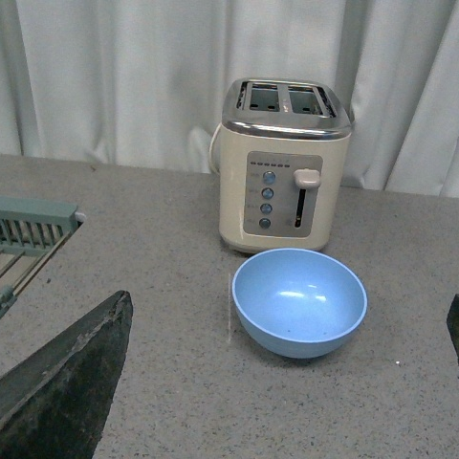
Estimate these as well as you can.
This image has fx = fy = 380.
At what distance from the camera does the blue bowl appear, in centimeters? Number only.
43.9
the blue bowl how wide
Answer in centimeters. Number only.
12.9
